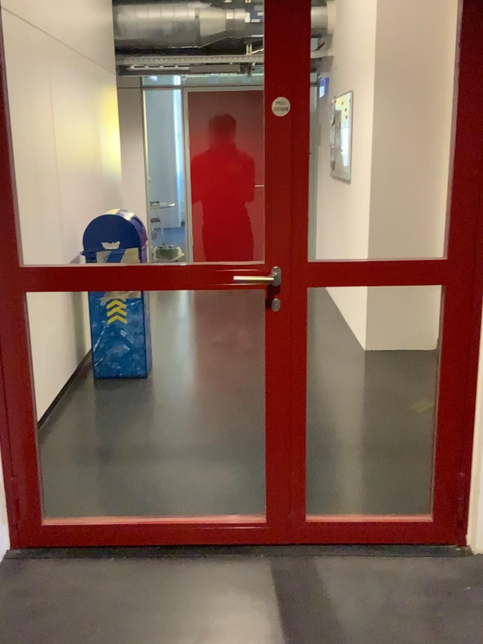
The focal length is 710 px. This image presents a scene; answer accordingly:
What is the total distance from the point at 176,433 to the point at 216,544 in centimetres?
120

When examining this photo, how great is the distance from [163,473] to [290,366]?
1138mm

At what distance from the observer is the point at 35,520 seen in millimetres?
2686

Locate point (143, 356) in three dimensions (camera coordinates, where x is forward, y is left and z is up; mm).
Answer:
(4759, 656, -228)

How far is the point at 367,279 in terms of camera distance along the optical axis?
2.54 m

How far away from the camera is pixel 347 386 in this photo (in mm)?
4398

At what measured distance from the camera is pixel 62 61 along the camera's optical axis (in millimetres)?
4269

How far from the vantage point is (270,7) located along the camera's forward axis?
228 centimetres

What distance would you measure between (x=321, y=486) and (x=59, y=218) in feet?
7.33

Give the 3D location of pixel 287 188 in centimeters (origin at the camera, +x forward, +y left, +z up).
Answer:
(241, -15, 45)

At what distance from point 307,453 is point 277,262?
4.76ft

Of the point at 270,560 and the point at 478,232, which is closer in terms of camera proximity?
the point at 478,232

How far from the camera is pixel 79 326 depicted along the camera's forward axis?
15.6 ft

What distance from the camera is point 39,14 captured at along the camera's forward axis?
385 centimetres

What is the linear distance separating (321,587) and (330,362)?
2300 mm

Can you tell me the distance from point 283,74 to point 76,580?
6.16ft

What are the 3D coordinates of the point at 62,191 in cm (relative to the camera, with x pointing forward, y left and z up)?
(433, 109, 79)

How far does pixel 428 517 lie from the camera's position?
9.16 feet

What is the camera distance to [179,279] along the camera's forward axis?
249 cm
